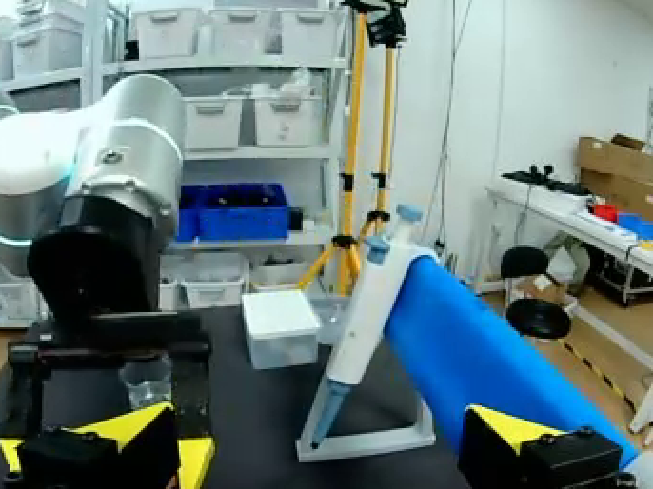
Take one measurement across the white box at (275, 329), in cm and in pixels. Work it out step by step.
Real span ~ 10.3 cm
Edge pixels: (249, 333), (318, 323)
Span in pixels = sqrt((318 - 249)**2 + (333 - 323)**2) = 70 px
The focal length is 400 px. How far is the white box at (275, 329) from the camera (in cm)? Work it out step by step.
Distance = focal length * real span / span in pixels = 400 * 10.3 / 70 = 58.9 cm
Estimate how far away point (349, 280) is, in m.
2.067
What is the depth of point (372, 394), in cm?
53.4
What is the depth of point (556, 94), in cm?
252.5
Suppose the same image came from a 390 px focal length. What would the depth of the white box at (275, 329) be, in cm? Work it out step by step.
Distance = focal length * real span / span in pixels = 390 * 10.3 / 70 = 57.4 cm
